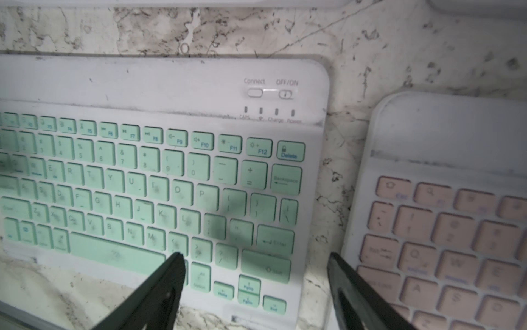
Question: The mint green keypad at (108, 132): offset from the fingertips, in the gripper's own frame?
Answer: The gripper should go 4.0in left, 1.9in up and 2.2in forward.

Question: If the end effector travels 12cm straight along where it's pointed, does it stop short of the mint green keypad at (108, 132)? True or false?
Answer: False.

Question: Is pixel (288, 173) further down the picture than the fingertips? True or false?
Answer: False.

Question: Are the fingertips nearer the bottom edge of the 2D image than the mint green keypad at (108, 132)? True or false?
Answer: True.

